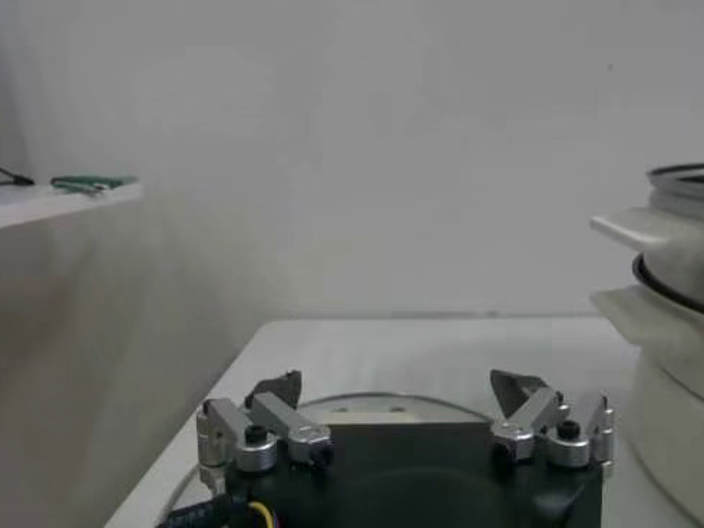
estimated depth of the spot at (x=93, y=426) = 80 cm
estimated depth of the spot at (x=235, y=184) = 66 cm
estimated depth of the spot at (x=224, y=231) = 68 cm
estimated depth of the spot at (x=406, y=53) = 59 cm
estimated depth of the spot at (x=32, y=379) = 79 cm
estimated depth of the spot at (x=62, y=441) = 81 cm
